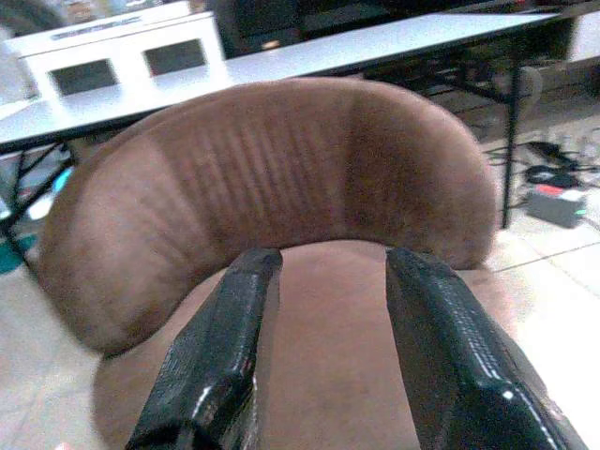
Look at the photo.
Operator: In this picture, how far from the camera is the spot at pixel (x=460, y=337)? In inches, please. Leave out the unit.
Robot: 2.4
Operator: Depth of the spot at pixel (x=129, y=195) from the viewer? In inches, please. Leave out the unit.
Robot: 28.9
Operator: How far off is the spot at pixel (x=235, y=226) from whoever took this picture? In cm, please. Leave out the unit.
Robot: 84.9
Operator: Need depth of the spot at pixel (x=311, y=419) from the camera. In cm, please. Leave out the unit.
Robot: 53.9
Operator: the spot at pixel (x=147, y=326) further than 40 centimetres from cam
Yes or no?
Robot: yes
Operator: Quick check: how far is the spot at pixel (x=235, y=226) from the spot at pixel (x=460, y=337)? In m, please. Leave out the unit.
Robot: 0.807
